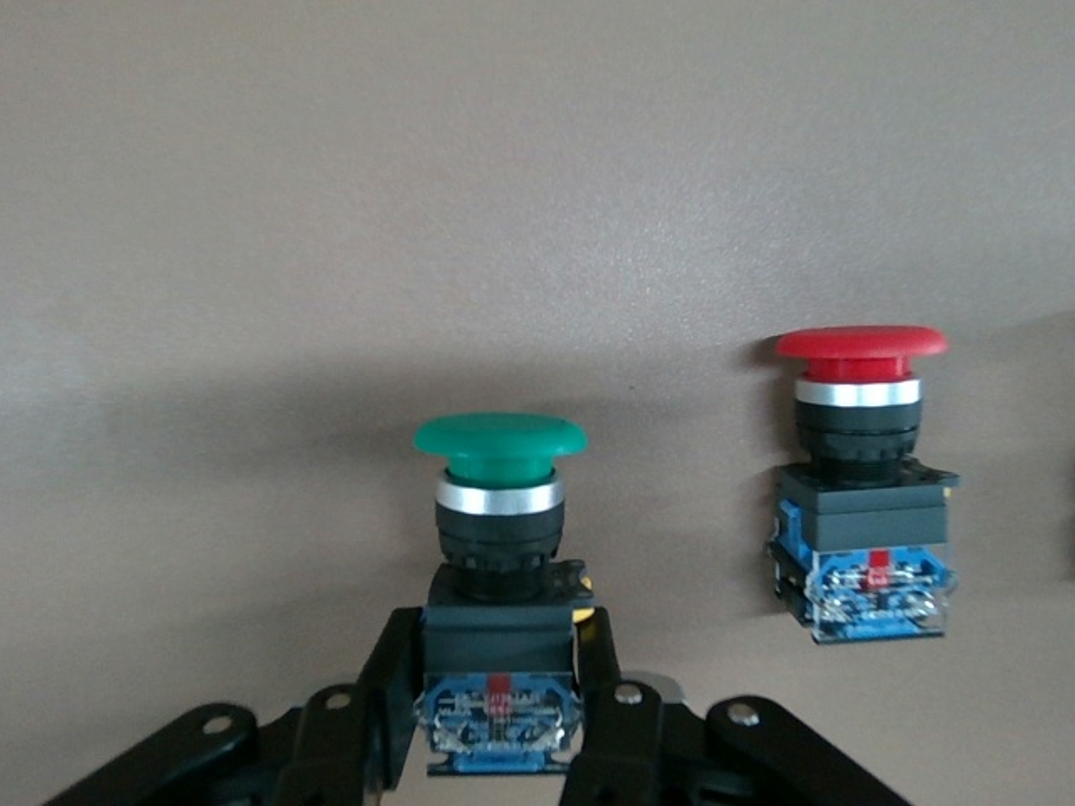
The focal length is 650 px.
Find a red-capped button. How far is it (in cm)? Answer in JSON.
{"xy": [864, 353], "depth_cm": 15.4}
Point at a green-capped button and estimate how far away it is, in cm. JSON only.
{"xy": [494, 449], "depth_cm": 13.6}
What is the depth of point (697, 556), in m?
0.188
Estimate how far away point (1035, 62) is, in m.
0.176
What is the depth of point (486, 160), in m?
0.176
